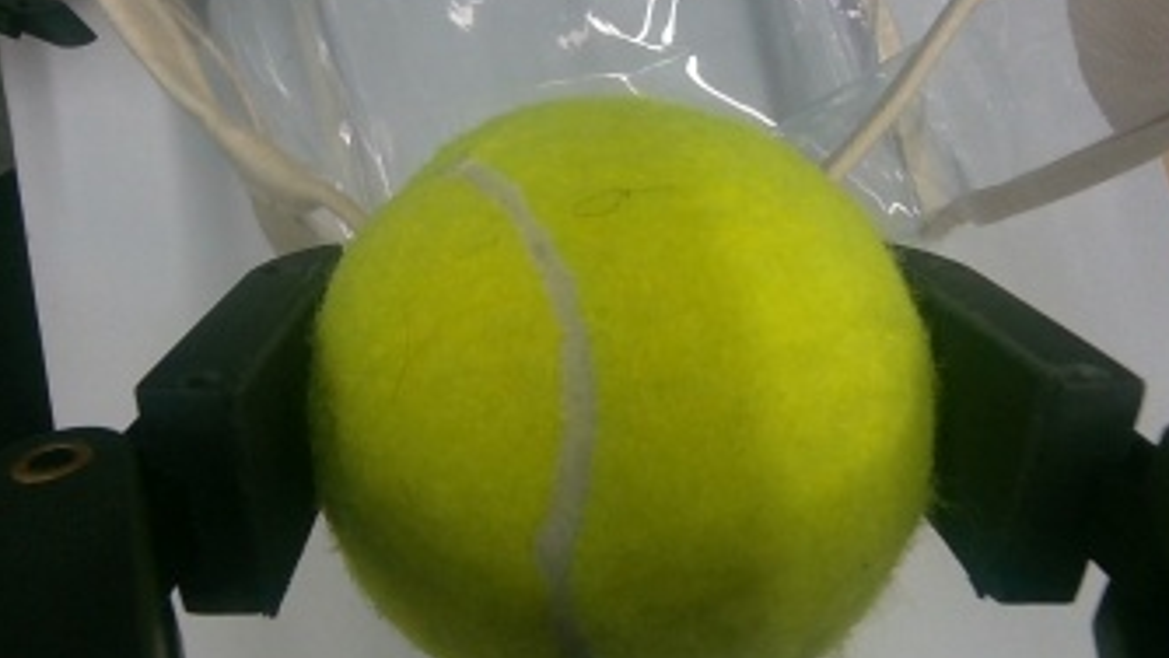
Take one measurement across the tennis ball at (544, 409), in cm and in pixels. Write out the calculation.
Actual size: about 6.5 cm
Opposite edges: (313, 409), (929, 409)
Size in pixels = 929 - 313 = 616 px
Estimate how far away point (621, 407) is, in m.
0.067
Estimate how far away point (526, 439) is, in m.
0.067
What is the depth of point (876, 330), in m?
0.076
